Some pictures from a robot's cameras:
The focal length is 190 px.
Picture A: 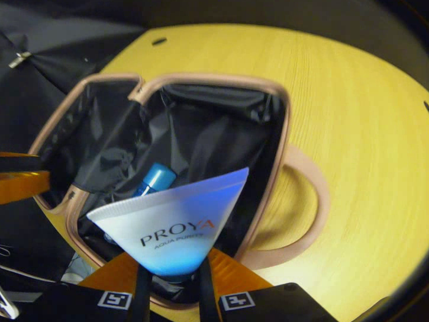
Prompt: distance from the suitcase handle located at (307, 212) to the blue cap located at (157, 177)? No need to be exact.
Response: 21 cm.

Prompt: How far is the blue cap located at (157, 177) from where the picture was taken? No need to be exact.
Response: 22 cm.

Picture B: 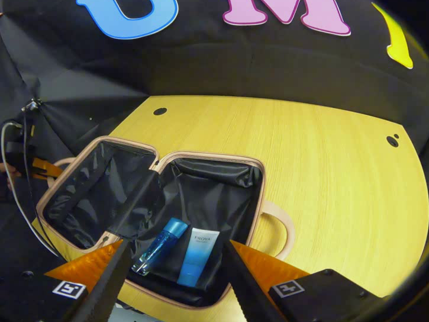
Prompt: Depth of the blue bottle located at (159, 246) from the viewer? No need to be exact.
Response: 27 cm.

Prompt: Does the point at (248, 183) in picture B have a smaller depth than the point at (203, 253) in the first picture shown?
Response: No.

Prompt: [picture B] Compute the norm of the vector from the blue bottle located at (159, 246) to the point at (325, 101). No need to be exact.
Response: 70 cm.

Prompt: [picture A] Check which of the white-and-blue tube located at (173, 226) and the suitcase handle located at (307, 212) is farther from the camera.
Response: The suitcase handle.

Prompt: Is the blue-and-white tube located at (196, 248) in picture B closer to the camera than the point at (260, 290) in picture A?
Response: No.

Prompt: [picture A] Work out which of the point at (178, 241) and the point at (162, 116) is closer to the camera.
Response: The point at (178, 241).

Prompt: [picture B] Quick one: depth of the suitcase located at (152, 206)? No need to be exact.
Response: 34 cm.

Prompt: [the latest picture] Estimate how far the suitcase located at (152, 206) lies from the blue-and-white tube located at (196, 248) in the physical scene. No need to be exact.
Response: 13 cm.

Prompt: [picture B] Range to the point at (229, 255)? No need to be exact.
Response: 13 cm.

